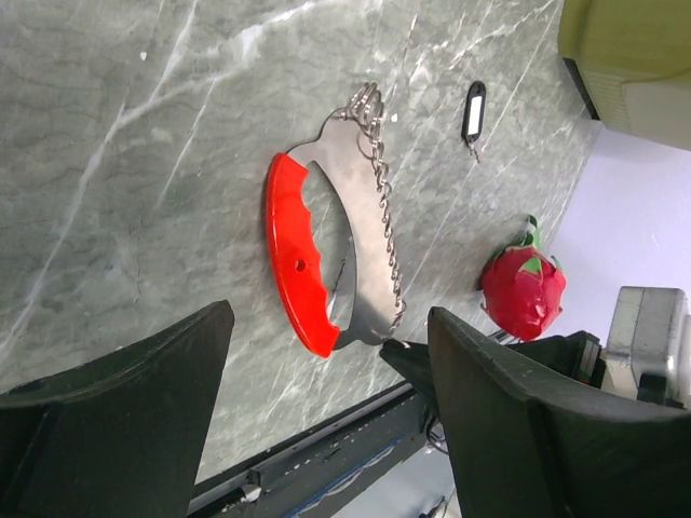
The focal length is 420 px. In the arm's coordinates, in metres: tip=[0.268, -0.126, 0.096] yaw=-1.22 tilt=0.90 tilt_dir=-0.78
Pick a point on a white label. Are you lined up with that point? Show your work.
White label: at (476, 103)
Going straight down, the gripper lands at: (193, 235)
Error right in the picture ≈ 0.256 m
Error up in the picture ≈ 0.028 m
Picture right, in the arm's axes = (cos(yaw), sin(yaw)) = (cos(-1.22), sin(-1.22)) = (0.344, -0.939)
Picture up, in the arm's axes = (-sin(yaw), cos(yaw)) = (0.939, 0.344)
Move = error right · picture right + error up · picture up = 0.256 · (0.344, -0.939) + 0.028 · (0.939, 0.344) = (0.114, -0.231) m
Goal = tip + move = (0.268, -0.126) + (0.114, -0.231) = (0.382, -0.357) m
Distance to move = √(0.114² + (-0.231)²) = 0.258 m
Lined up (within 0.02 m)? 0.258 ≥ 0.02, so no
